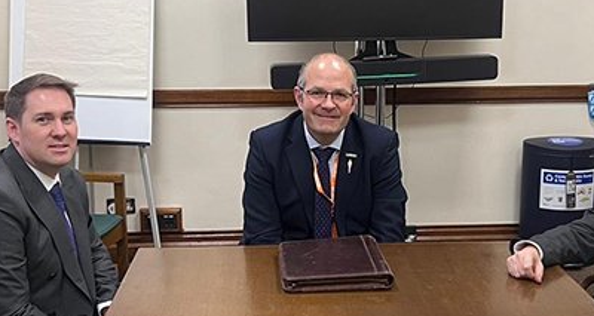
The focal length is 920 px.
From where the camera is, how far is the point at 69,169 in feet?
8.51

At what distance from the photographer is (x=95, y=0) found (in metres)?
4.20

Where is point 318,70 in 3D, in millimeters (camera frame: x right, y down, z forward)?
(65, -257, 2732)

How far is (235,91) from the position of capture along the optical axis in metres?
4.51

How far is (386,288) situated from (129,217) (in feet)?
9.15

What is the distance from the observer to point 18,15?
4.22 meters

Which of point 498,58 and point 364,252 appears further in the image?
point 498,58

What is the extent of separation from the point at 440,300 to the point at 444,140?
8.88 feet

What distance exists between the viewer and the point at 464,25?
4.19m

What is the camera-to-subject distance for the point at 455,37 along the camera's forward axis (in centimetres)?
420

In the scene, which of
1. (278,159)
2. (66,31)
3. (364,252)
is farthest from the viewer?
(66,31)

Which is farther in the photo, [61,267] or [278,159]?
[278,159]

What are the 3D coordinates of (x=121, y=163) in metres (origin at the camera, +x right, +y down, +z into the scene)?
(-0.85, 0.03, 4.57)

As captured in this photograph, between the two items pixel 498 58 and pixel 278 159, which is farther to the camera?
pixel 498 58

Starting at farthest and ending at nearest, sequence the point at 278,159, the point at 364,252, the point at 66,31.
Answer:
the point at 66,31 > the point at 278,159 > the point at 364,252

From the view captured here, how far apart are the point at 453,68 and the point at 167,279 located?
2323 mm

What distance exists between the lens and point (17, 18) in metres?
4.22

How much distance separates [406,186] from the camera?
15.2ft

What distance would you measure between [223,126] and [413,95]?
948 millimetres

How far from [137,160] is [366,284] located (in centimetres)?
270

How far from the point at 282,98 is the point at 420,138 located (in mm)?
720

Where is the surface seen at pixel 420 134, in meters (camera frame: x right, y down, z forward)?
(0.62, -0.12, 4.60)

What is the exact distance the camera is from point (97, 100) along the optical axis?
4223 mm
